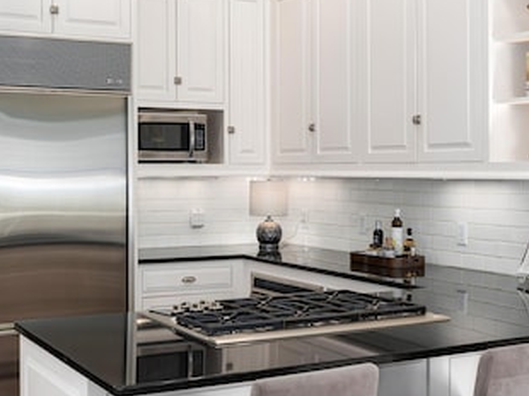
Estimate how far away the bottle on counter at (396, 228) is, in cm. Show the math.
Opposite edges: (398, 209), (396, 254)
True size ≈ 22.8 cm
Apparent size = √((398 − 396)² + (254 − 209)²) = 45 px
Focal length ≈ 860 px
Distance = focal length × true size / apparent size = 860 × 22.8 / 45 = 435.7 cm
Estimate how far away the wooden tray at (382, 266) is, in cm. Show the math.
Opposite edges: (349, 262), (425, 267)
True size ≈ 37.1 cm
Apparent size = √((425 − 349)² + (267 − 262)²) = 76 px
Distance = focal length × true size / apparent size = 860 × 37.1 / 76 = 419.8 cm
